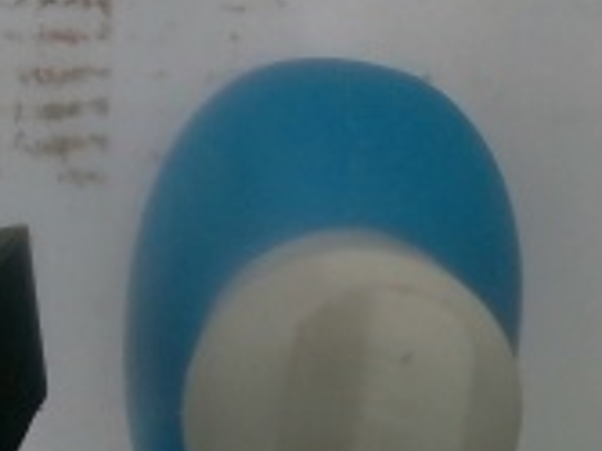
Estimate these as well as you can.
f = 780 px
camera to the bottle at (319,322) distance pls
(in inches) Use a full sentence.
From the viewpoint of this photo, the bottle at (319,322) is 2.8 inches away.

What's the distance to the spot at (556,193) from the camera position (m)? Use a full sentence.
The spot at (556,193) appears at a camera distance of 0.274 meters.

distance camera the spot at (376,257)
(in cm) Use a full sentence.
In camera coordinates, the spot at (376,257) has a depth of 7.5 centimeters.

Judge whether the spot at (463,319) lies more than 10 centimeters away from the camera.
no

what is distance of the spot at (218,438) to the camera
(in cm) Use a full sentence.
The z-distance from the camera to the spot at (218,438) is 7.5 centimeters.

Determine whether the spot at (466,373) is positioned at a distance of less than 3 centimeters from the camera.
no

